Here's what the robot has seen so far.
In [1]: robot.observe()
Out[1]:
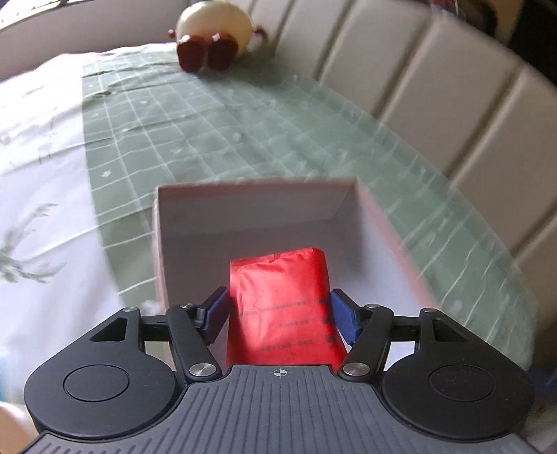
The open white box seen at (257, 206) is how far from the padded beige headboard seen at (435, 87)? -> 15.9 inches.
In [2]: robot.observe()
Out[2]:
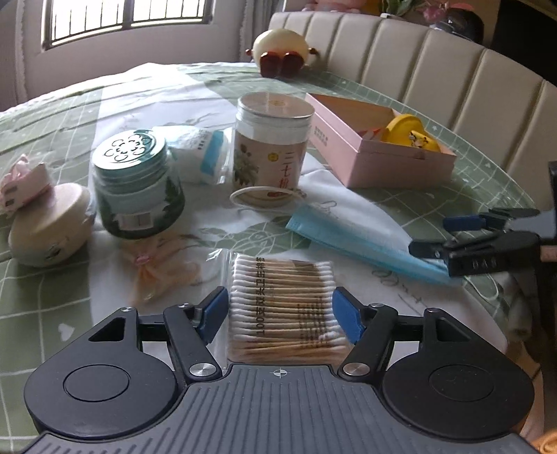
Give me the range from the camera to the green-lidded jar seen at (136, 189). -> 6.9 inches.
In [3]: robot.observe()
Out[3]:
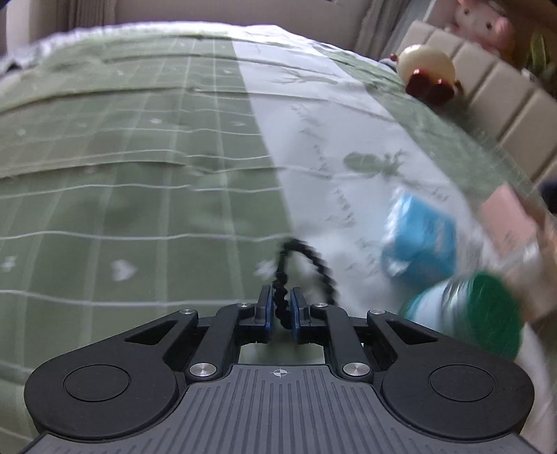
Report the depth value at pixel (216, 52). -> 18.4 inches.
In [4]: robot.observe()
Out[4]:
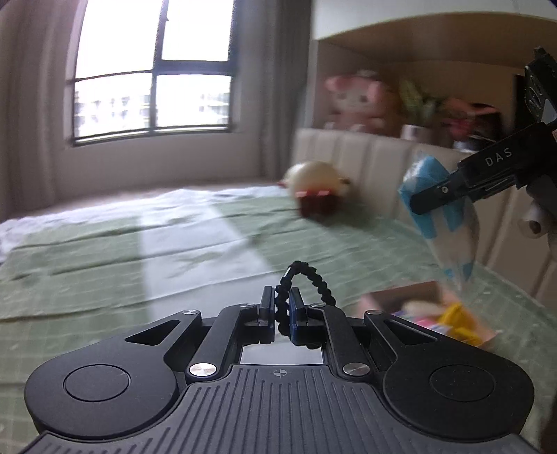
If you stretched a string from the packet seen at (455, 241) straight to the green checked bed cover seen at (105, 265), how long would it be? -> 29.1 inches.
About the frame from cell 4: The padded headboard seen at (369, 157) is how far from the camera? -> 37.7 inches.
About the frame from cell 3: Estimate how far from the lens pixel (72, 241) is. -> 5.6 inches.
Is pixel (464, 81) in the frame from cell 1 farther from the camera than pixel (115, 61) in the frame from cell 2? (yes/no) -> No.
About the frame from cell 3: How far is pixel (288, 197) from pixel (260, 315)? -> 5.7 inches.
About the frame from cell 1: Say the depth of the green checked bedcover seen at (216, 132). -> 14.7 inches.
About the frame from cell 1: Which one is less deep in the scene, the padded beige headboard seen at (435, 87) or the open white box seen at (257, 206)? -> The open white box.
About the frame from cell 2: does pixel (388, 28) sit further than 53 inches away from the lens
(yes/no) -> No.
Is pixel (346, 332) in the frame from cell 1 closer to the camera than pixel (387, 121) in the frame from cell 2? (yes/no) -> Yes.
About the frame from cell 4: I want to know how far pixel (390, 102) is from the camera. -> 46.7 inches.
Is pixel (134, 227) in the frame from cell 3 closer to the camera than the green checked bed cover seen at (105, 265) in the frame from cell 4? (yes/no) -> Yes.
